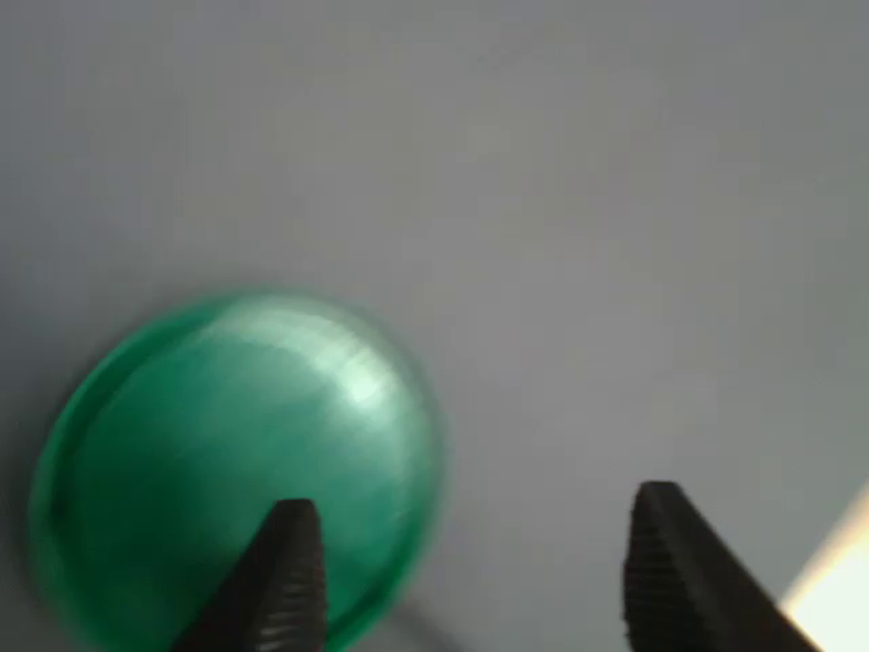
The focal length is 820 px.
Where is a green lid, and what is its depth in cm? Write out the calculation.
Location: (246, 401)
Endpoints: (36, 474), (440, 470)
Apparent span = sqrt((440 - 36)^2 + (474 - 470)^2) = 404 px
Physical span: about 9.0 cm
Distance = focal length * physical span / apparent span = 820 * 9.0 / 404 = 18.3 cm
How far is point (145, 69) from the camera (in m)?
0.169
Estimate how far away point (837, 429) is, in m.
0.258
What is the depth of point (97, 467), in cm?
17.6
